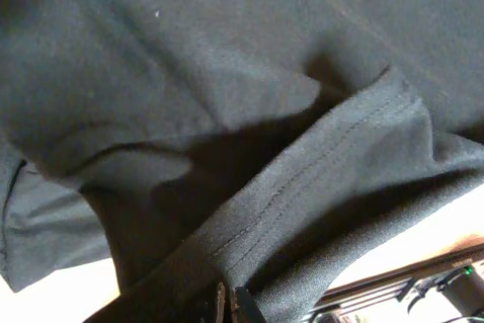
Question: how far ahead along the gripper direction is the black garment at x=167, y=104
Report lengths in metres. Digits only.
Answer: 0.119

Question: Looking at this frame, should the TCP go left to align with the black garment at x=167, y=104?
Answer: Yes.

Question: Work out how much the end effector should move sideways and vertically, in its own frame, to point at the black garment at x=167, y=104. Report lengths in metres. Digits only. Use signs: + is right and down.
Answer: (-0.034, -0.029)

